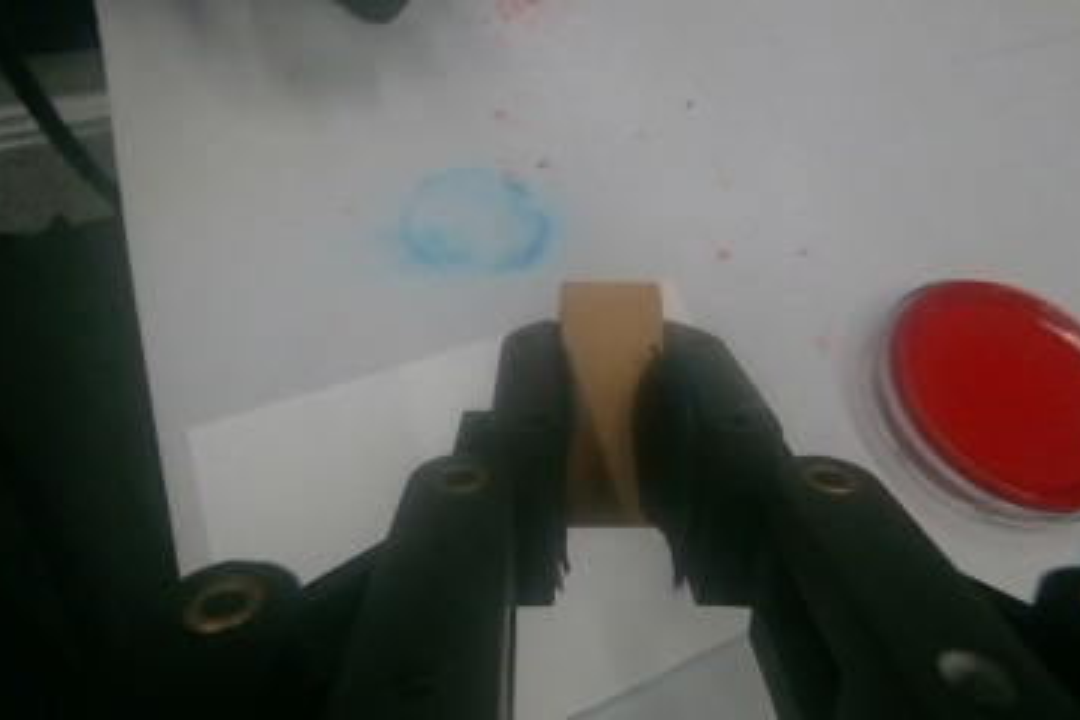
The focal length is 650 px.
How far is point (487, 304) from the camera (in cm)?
20.4
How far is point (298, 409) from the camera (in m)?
0.182
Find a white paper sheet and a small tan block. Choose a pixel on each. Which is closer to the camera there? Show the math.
White paper sheet: at (325, 463), depth ≈ 17.5 cm
Small tan block: at (610, 385), depth ≈ 9.9 cm
Compare the depths: 9.9 < 17.5
Closer: small tan block
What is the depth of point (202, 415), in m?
0.178
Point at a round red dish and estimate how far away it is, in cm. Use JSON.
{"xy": [1009, 394], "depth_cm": 19.3}
